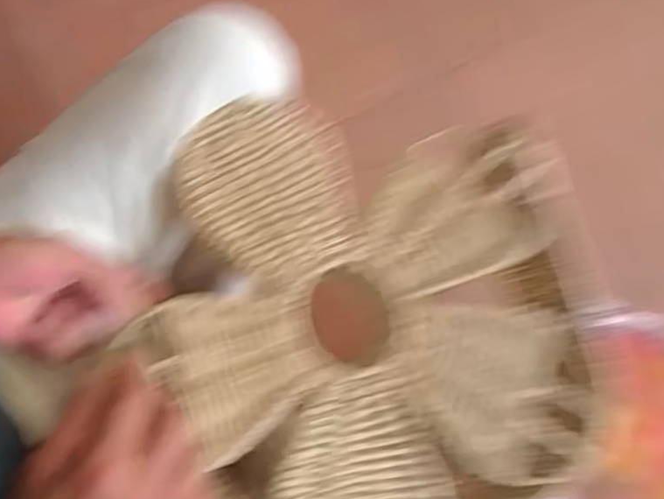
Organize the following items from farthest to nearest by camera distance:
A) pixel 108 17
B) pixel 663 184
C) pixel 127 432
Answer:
pixel 663 184 > pixel 108 17 > pixel 127 432

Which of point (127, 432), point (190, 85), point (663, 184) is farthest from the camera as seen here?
point (663, 184)

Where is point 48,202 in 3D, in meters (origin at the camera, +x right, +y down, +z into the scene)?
(-0.212, -0.035, 0.405)

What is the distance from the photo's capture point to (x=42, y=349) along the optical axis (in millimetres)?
394

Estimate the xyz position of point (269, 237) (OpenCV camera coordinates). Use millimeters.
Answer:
(-49, -10, 431)

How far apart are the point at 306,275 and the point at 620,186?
2.497 feet

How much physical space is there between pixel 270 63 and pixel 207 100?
0.185 ft

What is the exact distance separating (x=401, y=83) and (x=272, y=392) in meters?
0.67

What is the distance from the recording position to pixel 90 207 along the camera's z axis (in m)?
0.41

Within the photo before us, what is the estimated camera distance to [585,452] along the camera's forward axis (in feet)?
1.43

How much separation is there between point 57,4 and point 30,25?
0.06 metres

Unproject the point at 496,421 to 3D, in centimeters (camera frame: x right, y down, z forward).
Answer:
(10.6, 11.2, 43.6)

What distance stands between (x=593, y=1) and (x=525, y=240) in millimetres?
750

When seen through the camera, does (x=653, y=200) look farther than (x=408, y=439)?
Yes

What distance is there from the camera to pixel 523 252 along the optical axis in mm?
449

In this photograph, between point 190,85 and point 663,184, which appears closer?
point 190,85

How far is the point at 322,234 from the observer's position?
435 mm

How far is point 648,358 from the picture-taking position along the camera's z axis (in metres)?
0.74

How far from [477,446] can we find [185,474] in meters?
0.19

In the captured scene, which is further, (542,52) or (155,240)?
(542,52)

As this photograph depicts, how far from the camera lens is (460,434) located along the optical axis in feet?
1.41

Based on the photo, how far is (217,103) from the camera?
42.6 cm

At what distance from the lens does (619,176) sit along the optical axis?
102.0 centimetres
